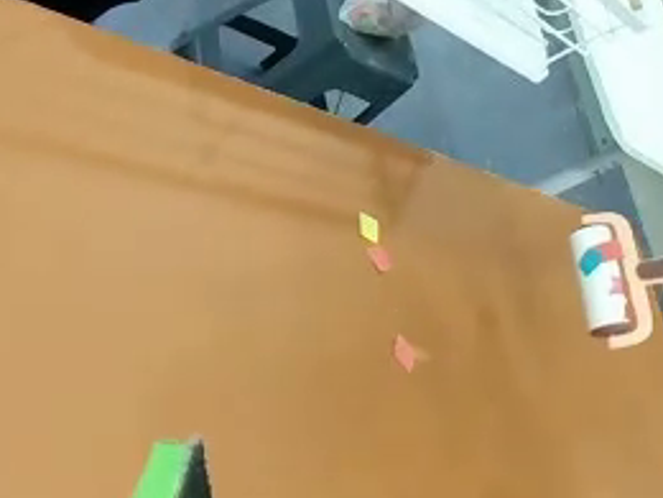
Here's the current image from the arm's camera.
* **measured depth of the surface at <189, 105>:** 26.9 in
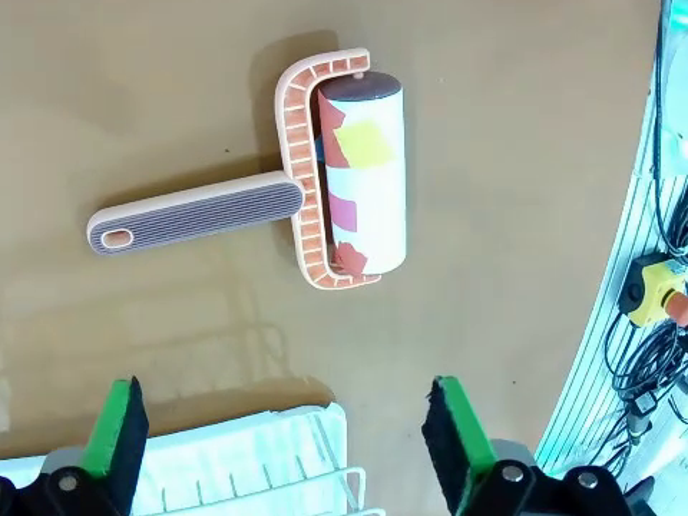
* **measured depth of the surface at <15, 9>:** 7.3 in
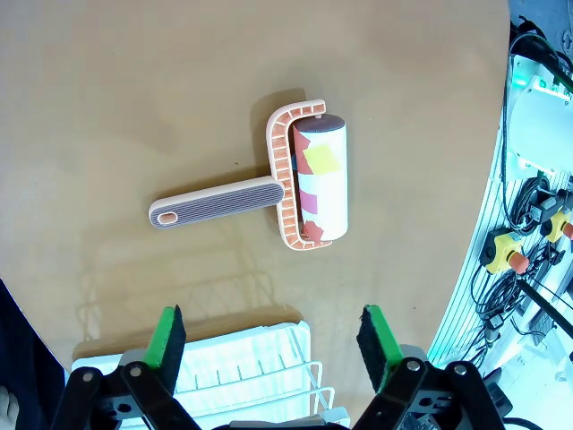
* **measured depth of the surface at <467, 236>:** 16.8 in
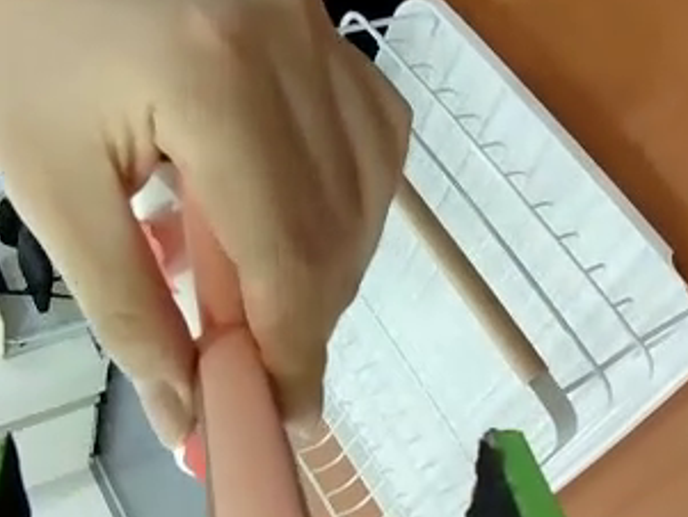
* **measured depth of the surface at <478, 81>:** 21.0 in
